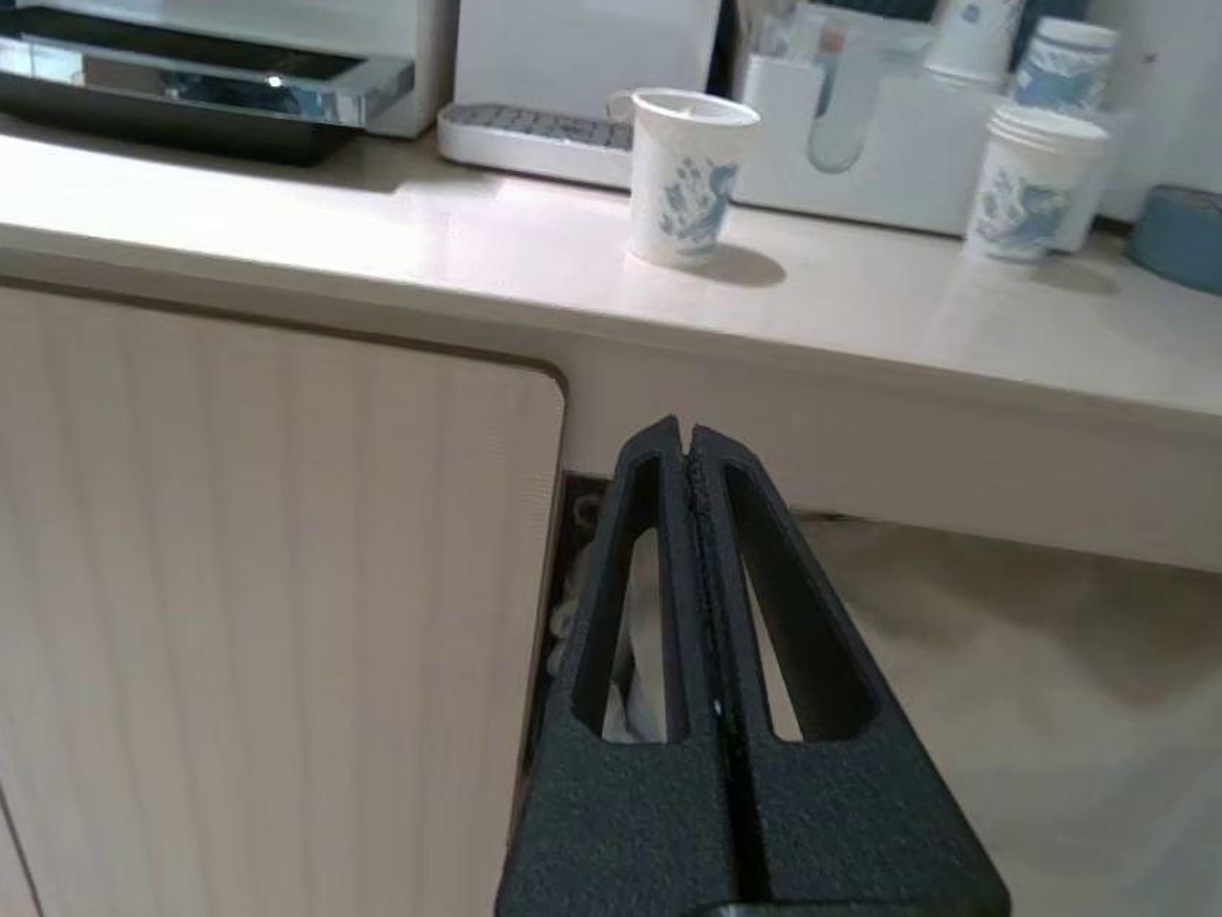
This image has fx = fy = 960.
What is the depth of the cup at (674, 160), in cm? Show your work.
Actual size ≈ 10.4 cm
Edges: (654, 262), (688, 91)
Size in the image = √((688 − 654)² + (262 − 91)²) = 174 px
Depth = focal length × actual size ÷ size in the image = 960 × 10.4 ÷ 174 = 57.4 cm
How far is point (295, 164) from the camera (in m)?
0.639
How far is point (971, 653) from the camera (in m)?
0.787
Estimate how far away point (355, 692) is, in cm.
65.9
